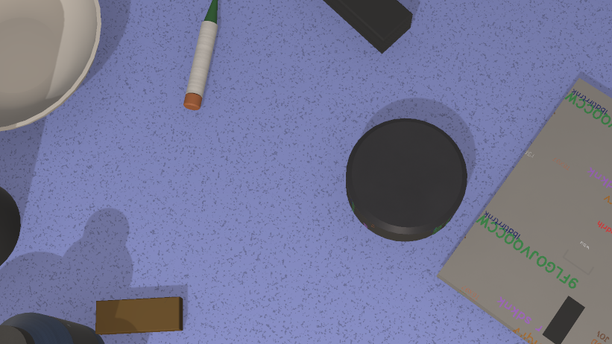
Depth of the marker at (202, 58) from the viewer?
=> 593 mm.
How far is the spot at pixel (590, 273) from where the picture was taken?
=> 534 mm.
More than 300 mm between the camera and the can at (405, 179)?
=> Yes.
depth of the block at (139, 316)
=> 539 mm.
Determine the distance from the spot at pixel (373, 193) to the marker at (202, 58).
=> 173 mm.
